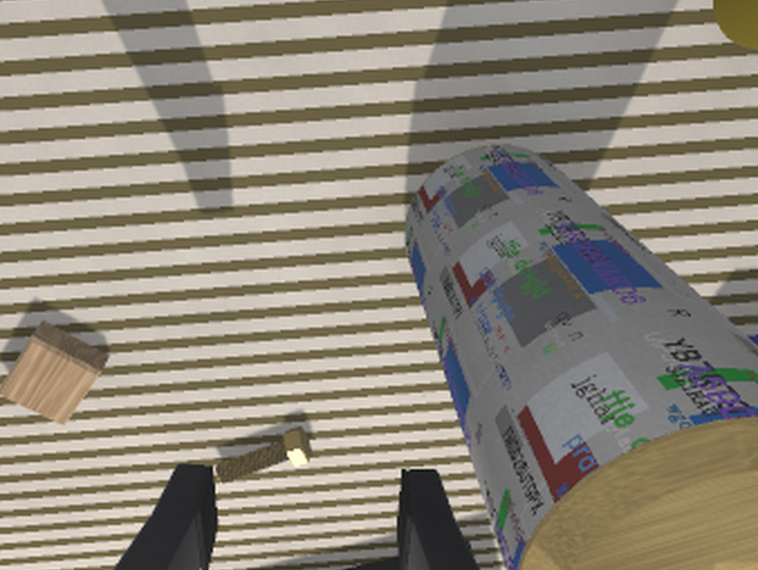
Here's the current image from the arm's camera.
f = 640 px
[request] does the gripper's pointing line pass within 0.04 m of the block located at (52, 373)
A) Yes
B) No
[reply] B
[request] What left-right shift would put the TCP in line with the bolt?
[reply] left 0.019 m
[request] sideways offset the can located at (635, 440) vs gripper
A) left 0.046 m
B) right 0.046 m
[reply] B
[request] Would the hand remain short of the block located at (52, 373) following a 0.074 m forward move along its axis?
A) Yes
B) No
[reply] B
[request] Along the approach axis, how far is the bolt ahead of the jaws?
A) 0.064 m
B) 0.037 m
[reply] A
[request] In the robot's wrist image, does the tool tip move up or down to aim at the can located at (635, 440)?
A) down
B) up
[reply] B
